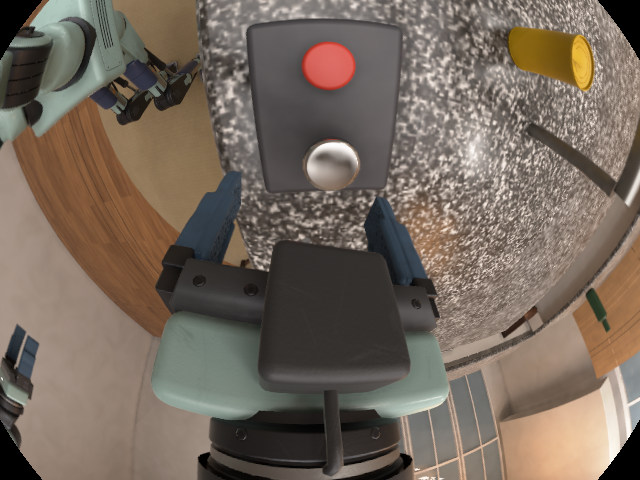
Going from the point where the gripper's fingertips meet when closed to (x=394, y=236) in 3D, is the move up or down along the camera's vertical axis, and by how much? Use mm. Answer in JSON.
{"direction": "down", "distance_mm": 27}

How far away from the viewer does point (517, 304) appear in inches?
23.14

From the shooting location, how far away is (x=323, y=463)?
3.1 cm

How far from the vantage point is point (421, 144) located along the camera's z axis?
0.21 meters

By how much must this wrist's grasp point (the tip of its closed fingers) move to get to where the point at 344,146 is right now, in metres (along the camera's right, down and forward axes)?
(0.026, -0.037, -0.009)

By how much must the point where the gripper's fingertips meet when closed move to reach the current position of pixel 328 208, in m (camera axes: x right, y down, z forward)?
(0.019, -0.008, 0.106)

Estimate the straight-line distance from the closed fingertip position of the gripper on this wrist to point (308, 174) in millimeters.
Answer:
21

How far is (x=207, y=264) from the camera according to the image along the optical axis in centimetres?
6.9

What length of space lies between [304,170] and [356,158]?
40 millimetres

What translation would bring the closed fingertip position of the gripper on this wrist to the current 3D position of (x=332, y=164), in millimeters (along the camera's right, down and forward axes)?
(18, -26, 1)

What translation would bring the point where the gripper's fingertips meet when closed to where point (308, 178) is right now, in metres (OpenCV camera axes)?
(0.000, -0.018, 0.008)

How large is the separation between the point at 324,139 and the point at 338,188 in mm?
41

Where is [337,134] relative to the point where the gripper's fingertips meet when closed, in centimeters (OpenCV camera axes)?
(2.5, -6.5, 2.5)

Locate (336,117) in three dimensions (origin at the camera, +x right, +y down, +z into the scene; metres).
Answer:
(0.014, -0.105, 0.170)

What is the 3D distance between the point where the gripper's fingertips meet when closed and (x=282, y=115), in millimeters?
81

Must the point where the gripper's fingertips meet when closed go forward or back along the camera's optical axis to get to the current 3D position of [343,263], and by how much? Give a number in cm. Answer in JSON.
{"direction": "back", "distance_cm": 10.1}

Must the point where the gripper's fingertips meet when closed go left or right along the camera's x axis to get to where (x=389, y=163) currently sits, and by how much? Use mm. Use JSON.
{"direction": "right", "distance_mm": 79}

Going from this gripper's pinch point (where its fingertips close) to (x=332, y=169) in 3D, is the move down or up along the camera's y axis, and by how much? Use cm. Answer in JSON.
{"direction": "up", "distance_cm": 2.3}

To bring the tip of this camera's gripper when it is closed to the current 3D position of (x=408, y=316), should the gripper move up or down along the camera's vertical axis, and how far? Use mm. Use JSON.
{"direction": "down", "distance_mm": 57}

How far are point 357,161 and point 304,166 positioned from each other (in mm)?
39
